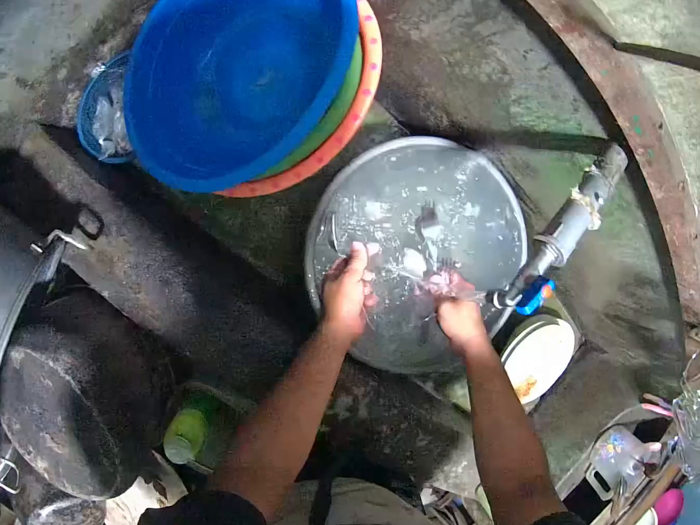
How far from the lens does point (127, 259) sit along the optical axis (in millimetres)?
358

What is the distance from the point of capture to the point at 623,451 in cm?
48.0

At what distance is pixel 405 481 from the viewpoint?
493 mm

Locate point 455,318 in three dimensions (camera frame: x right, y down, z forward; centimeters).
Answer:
(14.8, 7.6, 42.8)

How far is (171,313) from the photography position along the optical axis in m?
0.382

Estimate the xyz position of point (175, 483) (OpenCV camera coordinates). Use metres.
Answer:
(-0.329, 0.395, 0.420)

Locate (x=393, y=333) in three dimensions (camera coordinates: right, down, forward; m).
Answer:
(0.068, 0.110, 0.491)

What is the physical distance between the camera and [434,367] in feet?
1.703

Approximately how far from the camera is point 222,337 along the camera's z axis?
41.3cm

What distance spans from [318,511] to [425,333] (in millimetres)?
327

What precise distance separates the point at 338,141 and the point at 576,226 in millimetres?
248

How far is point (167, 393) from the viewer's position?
1.262 feet

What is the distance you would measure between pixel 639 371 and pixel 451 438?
0.586 meters

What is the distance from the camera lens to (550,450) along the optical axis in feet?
2.335

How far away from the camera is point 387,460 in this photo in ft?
1.581

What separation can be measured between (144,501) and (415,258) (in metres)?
0.627
